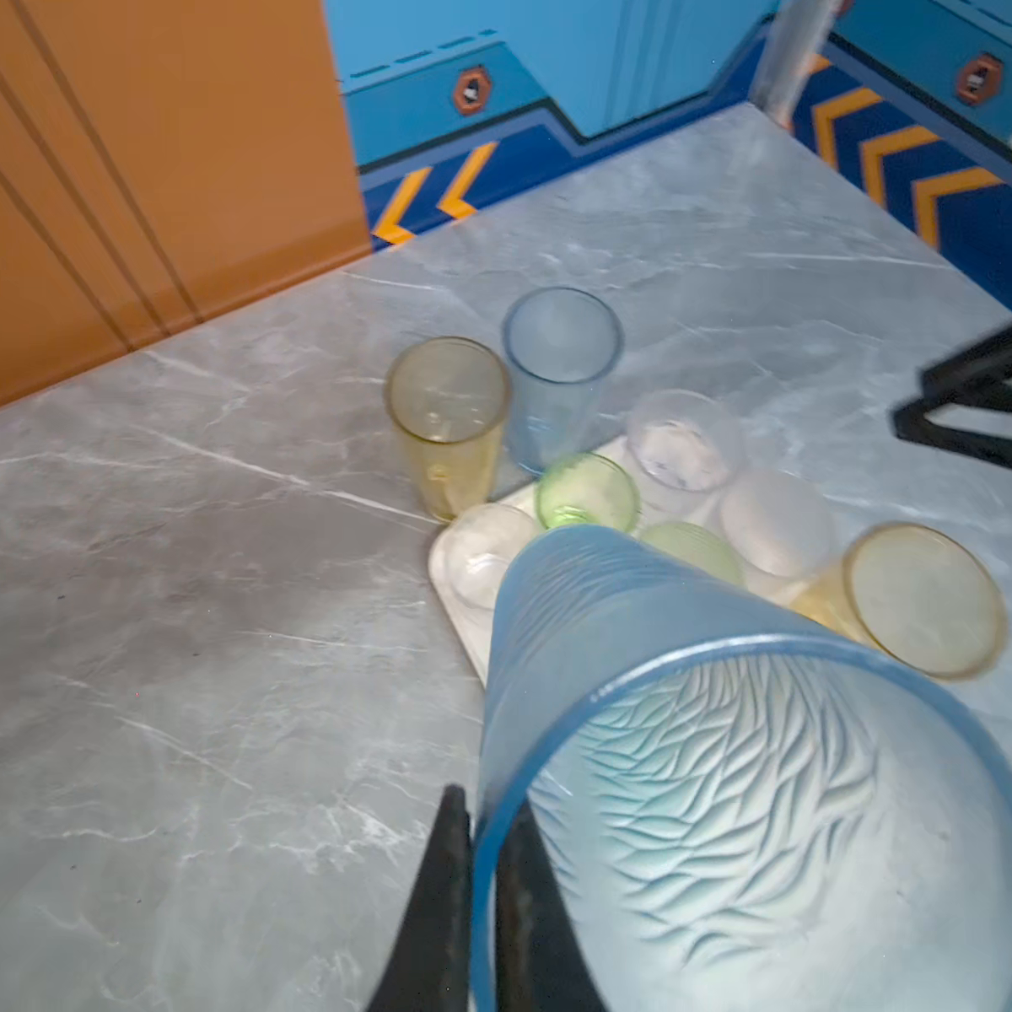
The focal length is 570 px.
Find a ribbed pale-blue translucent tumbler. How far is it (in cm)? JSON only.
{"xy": [783, 816], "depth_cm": 11.9}
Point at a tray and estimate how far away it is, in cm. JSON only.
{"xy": [474, 623], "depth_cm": 44.4}
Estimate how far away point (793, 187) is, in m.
0.677
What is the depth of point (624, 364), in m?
0.562
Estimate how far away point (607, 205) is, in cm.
66.4
